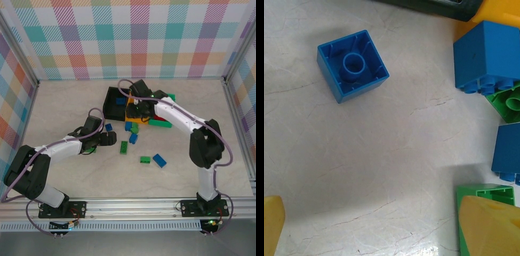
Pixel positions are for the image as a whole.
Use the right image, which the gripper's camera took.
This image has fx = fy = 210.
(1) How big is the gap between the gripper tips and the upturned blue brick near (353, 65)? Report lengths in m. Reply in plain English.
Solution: 0.082 m away.
